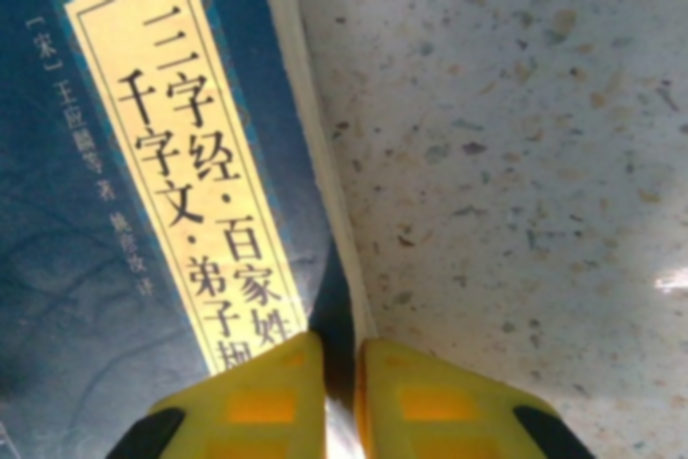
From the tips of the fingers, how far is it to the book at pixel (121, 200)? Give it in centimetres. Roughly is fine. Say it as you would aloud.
six centimetres
